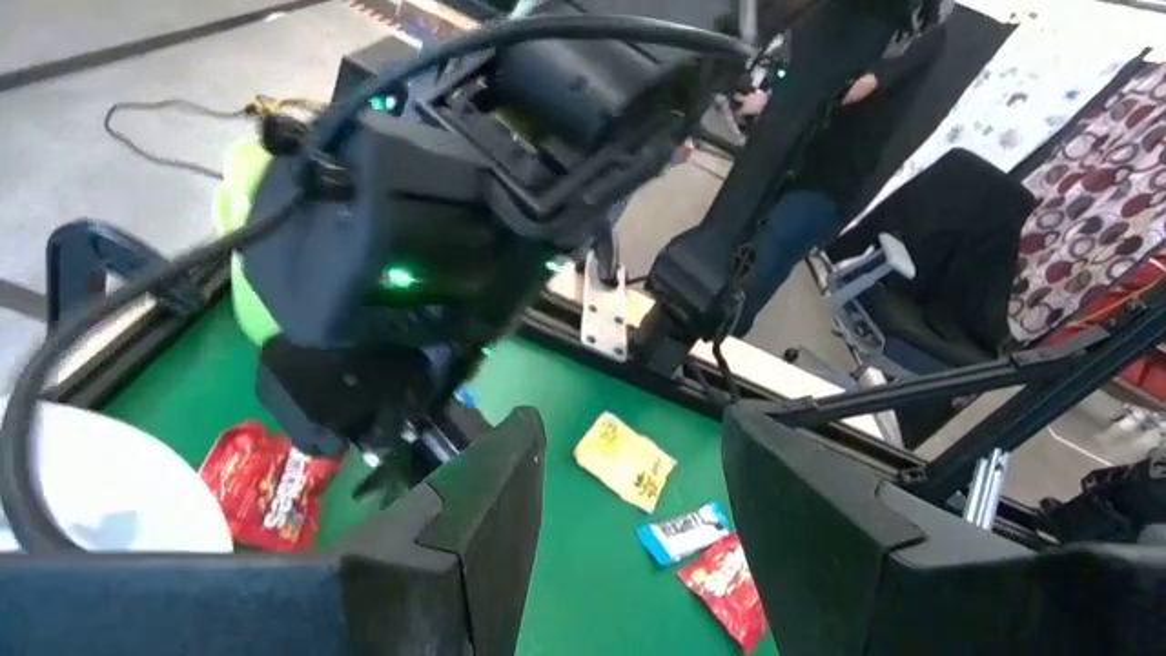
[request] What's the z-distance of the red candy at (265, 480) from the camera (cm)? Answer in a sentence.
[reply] From where the picture was taken, the red candy at (265, 480) is about 34.3 cm away.
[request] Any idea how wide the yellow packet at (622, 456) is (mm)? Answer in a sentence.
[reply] Measured across, the yellow packet at (622, 456) comes to 77 mm.
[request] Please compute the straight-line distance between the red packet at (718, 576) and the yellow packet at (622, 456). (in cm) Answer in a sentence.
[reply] Going straight from the red packet at (718, 576) to the yellow packet at (622, 456) covers 11.9 cm.
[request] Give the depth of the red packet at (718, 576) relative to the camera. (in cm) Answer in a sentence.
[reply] The red packet at (718, 576) has a depth from the camera of 44.1 cm.
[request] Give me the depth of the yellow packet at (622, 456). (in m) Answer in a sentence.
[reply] The yellow packet at (622, 456) is at a depth of 0.497 m.
